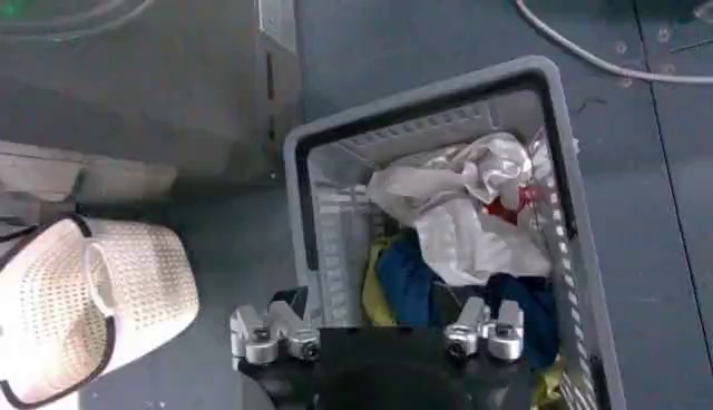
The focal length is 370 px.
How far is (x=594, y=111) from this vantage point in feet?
1.68

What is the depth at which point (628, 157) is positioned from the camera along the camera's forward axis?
494 millimetres

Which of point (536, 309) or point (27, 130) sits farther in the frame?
point (536, 309)

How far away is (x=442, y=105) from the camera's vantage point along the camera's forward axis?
383 mm

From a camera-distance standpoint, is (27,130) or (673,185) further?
(673,185)

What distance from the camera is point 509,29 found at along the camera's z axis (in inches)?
21.82

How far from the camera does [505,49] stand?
55.7cm

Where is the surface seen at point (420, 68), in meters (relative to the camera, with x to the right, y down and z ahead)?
(0.104, -0.234, 0.609)

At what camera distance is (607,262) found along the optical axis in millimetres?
500

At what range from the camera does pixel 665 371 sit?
47.4cm

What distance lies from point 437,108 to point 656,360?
1.447ft

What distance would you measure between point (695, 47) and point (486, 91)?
33.1 centimetres

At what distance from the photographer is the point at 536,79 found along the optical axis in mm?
343

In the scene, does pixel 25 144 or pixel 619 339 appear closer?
pixel 25 144

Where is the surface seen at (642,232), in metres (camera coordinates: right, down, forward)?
(0.379, 0.030, 0.486)

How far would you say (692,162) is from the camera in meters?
0.47

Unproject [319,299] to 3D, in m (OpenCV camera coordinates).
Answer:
(-0.046, 0.106, 0.439)

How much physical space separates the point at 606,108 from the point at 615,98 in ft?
0.05

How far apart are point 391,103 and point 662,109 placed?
1.244ft

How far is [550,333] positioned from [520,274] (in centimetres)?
8.0

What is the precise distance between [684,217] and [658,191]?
4.4cm
